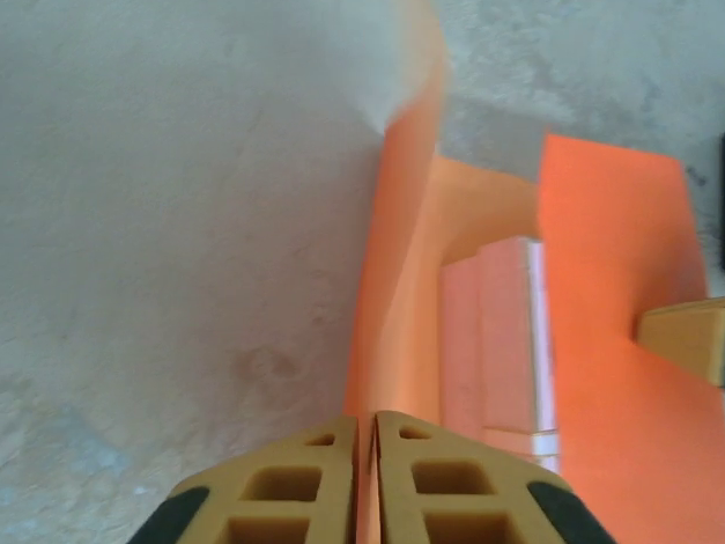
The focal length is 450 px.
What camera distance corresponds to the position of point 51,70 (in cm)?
19.5

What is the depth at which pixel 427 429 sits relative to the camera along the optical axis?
0.268 feet

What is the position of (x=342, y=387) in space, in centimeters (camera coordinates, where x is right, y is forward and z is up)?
(-1.0, 23.0, -5.9)

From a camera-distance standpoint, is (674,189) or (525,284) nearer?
(525,284)

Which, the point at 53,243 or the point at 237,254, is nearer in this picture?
the point at 53,243

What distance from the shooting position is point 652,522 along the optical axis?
0.215m

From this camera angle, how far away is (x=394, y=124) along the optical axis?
0.892 feet

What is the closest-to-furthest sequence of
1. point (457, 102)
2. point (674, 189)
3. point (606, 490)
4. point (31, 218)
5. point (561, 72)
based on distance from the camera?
point (31, 218)
point (606, 490)
point (674, 189)
point (457, 102)
point (561, 72)

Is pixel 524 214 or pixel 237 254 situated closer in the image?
pixel 237 254

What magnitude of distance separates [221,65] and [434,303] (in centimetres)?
17.2

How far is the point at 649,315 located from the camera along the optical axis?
0.745 ft

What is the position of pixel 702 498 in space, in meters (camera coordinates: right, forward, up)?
(0.175, 0.232, -0.116)

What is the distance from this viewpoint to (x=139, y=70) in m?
0.211

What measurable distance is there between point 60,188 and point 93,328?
0.061m

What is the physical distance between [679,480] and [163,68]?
1.076 ft

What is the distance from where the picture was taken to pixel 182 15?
225 mm

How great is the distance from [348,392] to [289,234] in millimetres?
86

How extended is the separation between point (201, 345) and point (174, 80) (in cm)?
12.9

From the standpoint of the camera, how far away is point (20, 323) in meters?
0.175

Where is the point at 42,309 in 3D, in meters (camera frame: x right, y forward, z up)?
(-0.129, 0.179, -0.015)

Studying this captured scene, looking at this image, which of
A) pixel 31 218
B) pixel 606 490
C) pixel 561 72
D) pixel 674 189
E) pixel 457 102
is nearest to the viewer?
pixel 31 218

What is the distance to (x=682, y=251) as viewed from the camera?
0.255m

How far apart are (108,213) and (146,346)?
0.198ft
